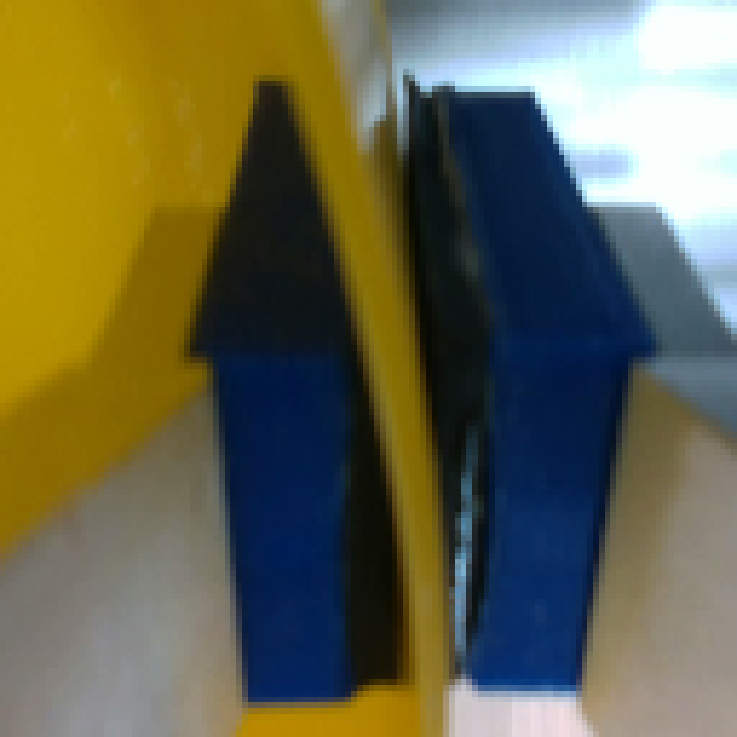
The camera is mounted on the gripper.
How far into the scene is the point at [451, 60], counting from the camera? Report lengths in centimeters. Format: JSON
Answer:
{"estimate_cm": 22.4}
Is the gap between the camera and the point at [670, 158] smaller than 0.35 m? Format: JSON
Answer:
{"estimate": true}
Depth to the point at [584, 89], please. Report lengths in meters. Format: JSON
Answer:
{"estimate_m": 0.228}
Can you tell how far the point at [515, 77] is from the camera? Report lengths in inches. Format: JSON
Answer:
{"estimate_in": 8.9}
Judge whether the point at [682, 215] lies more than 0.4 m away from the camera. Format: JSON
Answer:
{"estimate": false}
